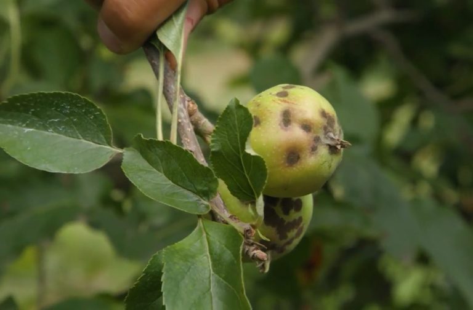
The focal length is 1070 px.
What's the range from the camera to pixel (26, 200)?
24.9 inches

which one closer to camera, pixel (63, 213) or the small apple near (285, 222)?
The small apple near (285, 222)

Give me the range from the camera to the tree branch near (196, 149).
15.3 inches

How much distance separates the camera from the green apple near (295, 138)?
15.9 inches

